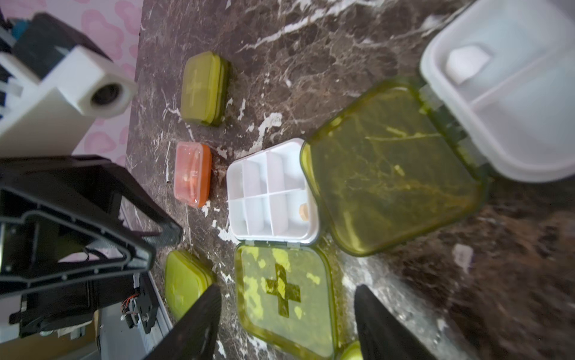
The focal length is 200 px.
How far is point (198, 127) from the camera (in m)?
0.260
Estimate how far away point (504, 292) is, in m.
0.084
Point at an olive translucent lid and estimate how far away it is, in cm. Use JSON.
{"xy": [394, 183], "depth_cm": 11.0}
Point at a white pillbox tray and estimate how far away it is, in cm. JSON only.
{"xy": [268, 189], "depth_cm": 14.7}
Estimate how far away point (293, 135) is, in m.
0.157
